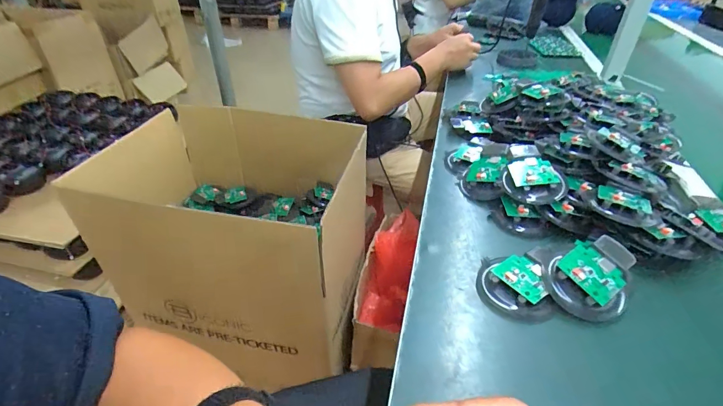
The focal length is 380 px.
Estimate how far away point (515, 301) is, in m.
0.43
